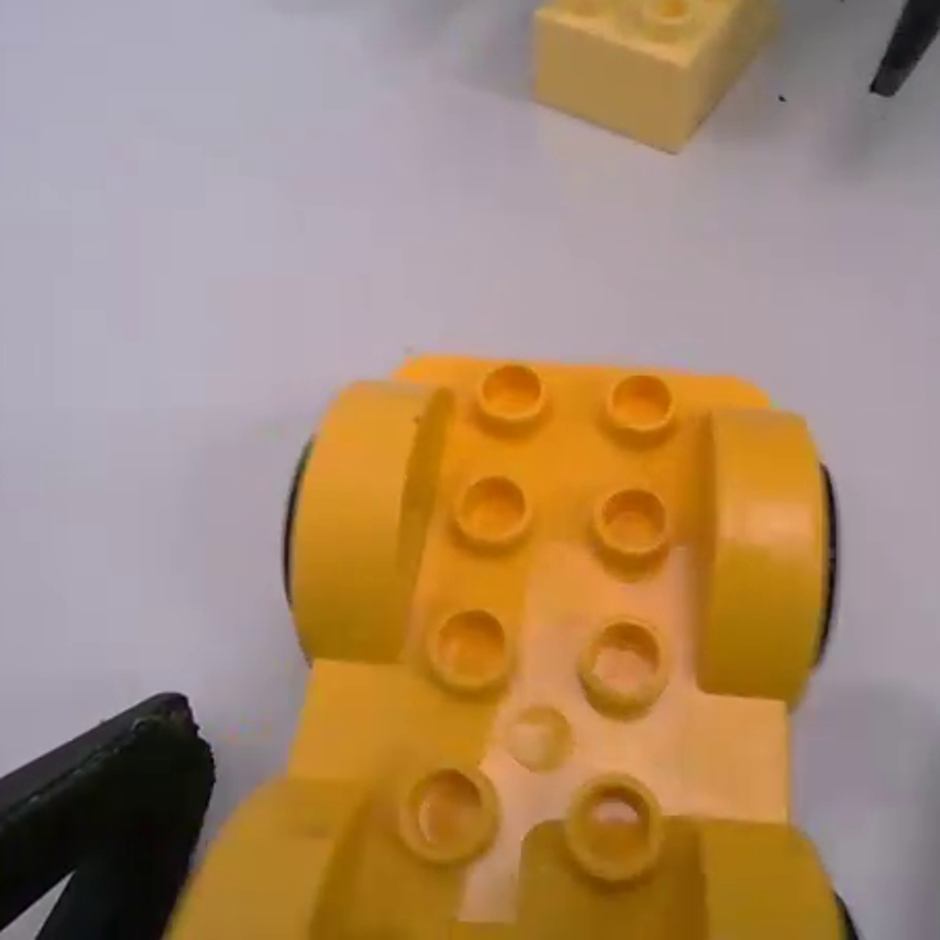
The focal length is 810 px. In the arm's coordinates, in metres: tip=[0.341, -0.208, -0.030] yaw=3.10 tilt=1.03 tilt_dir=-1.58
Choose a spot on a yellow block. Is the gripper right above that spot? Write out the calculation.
Yellow block: at (646, 36)
Going straight down, the gripper lands at: (592, 744)
Offset right in the picture: about 0.011 m
Offset up in the picture: about 0.119 m
Picture right, in the arm's axes = (cos(yaw), sin(yaw)) = (cos(3.10), sin(3.10)) = (-0.999, 0.042)
Picture up, in the arm's axes = (-sin(yaw), cos(yaw)) = (-0.042, -0.999)
Move = offset right * picture right + offset up * picture up = 0.011 * (-0.999, 0.042) + 0.119 * (-0.042, -0.999) = (-0.016, -0.118) m
New position = tip + move = (0.341, -0.208) + (-0.016, -0.118) = (0.325, -0.326) m
Length of the move = sqrt((-0.016)^2 + (-0.118)^2) = 0.119 m
Lined up (within 0.02 m)? 0.119 >= 0.02, so no
